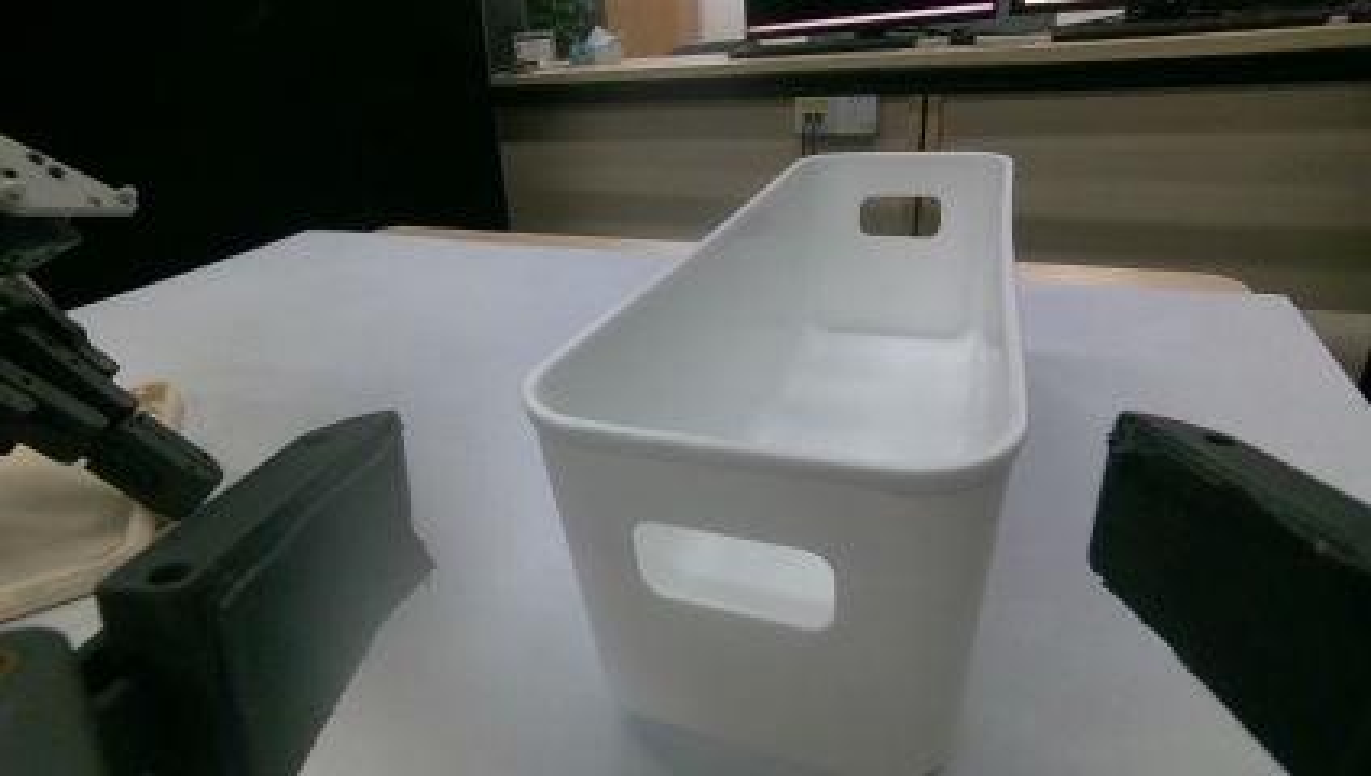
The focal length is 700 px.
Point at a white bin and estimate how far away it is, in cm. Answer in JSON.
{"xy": [777, 415], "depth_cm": 31.3}
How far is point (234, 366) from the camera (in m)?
0.417
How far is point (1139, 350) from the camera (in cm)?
34.5
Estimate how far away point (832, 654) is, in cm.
14.1
